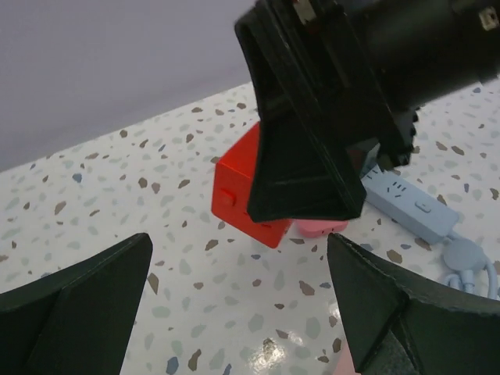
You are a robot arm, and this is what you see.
With one ping from a sonar on the camera, would it pick up the echo off the pink plug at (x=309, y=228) after the one off the red plastic cube socket?
yes
If a waterline drawn on the image rose steadily from its bottom edge, which of the pink plug or the red plastic cube socket would it reach last?
the red plastic cube socket
Suppose the pink plug and the red plastic cube socket were shifted, keeping their distances from the camera, so it looked straight through both. Which would be at the back, the red plastic cube socket or the pink plug?
the pink plug
If the gripper needs to reach the pink plug, does it go right or left from the camera's viewpoint?
right
